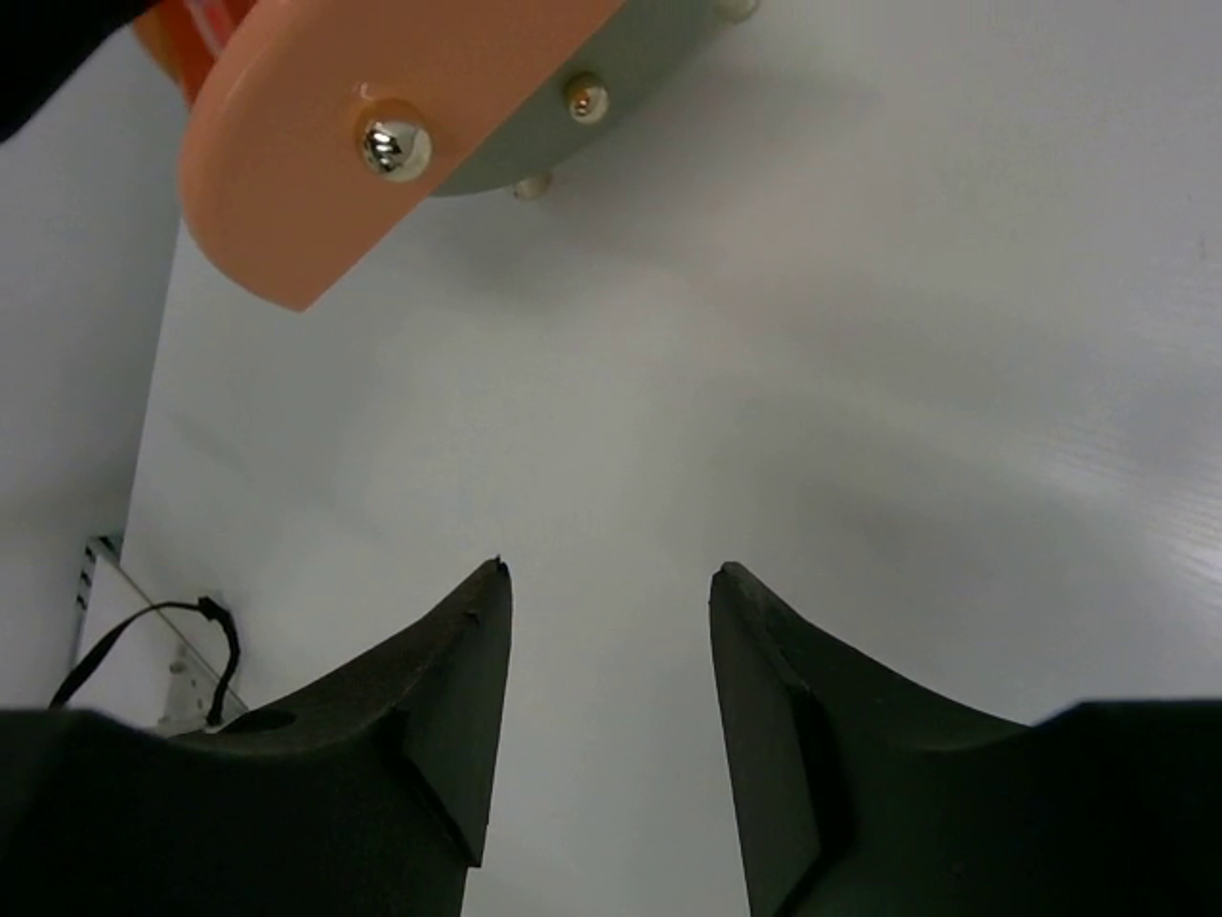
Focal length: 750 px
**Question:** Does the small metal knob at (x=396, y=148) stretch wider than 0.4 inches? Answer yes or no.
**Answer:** yes

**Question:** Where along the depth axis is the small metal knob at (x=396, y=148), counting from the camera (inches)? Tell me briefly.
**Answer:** The small metal knob at (x=396, y=148) lies at roughly 8.7 inches from the camera.

